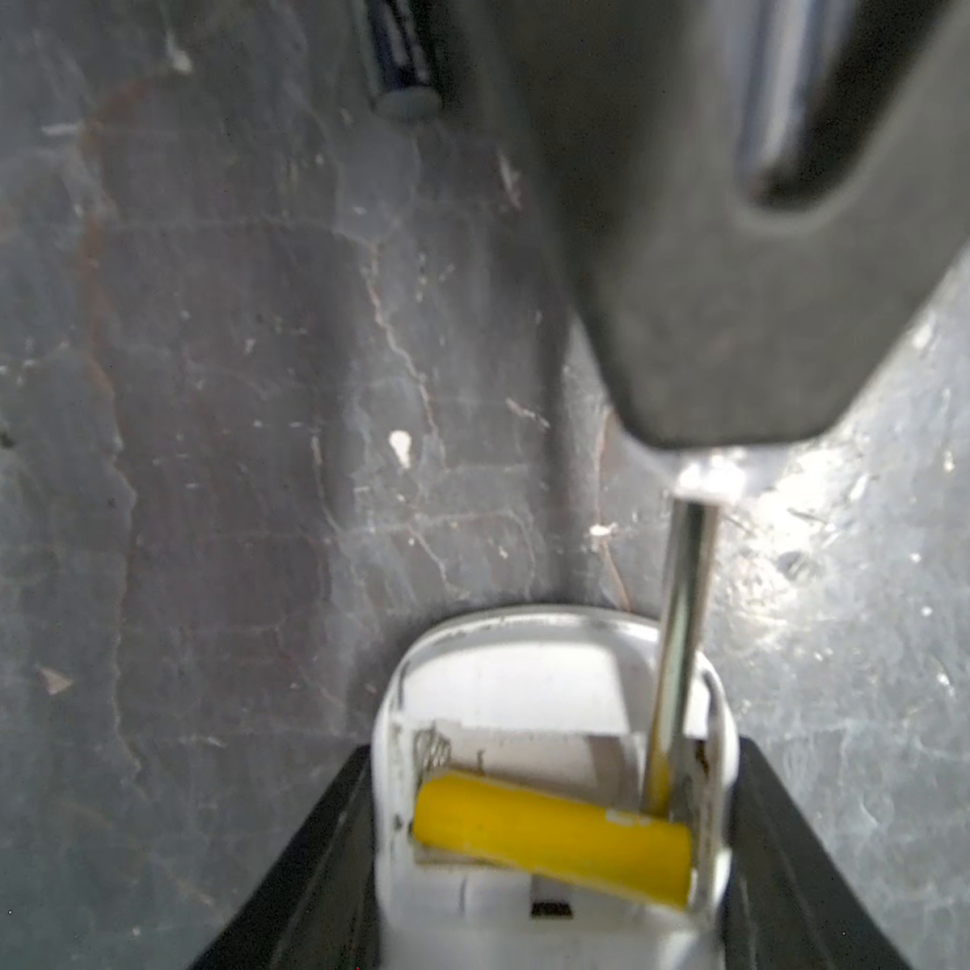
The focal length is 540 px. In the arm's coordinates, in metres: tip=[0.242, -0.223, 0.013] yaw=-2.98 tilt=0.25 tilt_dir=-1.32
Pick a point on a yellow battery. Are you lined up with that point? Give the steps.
Yellow battery: at (554, 831)
Where the gripper would land: (546, 782)
Gap right in the image ~ 0.002 m
Gap up in the image ~ 0.004 m
Image right, in the arm's axes = (cos(yaw), sin(yaw)) = (cos(-2.98), sin(-2.98)) = (-0.987, -0.161)
Image up, in the arm's axes = (-sin(yaw), cos(yaw)) = (0.161, -0.987)
Move = gap right * image right + gap up * image up = 0.002 * (-0.987, -0.161) + 0.004 * (0.161, -0.987) = (-0.001, -0.004) m
New position = tip + move = (0.242, -0.223) + (-0.001, -0.004) = (0.241, -0.227) m
Distance to move = sqrt((-0.001)**2 + (-0.004)**2) = 0.004 m
Lined up (within 0.02 m)? 0.004 < 0.02, so yes
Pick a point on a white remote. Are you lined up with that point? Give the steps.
White remote: at (521, 680)
Where the gripper would land: (546, 782)
Gap right in the image ~ -0.003 m
Gap up in the image ~ 0.026 m
Image right, in the arm's axes = (cos(yaw), sin(yaw)) = (cos(-2.98), sin(-2.98)) = (-0.987, -0.161)
Image up, in the arm's axes = (-sin(yaw), cos(yaw)) = (0.161, -0.987)
Move = gap right * image right + gap up * image up = -0.003 * (-0.987, -0.161) + 0.026 * (0.161, -0.987) = (0.007, -0.025) m
New position = tip + move = (0.242, -0.223) + (0.007, -0.025) = (0.249, -0.248) m
Distance to move = sqrt(0.007**2 + (-0.025)**2) = 0.026 m
Lined up (within 0.02 m)? 0.026 >= 0.02, so no
